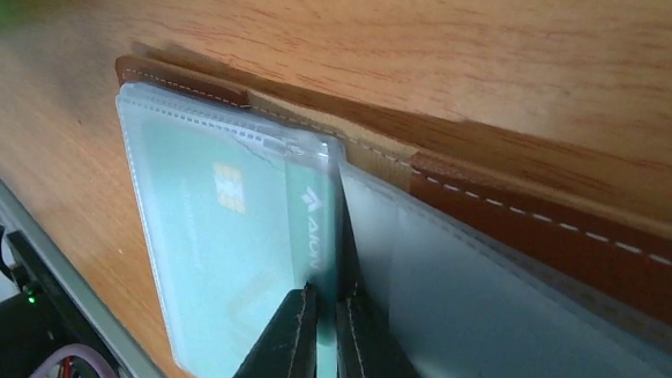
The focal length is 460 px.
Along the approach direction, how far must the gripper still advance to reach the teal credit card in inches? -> 0.4
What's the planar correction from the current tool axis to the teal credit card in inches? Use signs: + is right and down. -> [-0.7, -0.8]
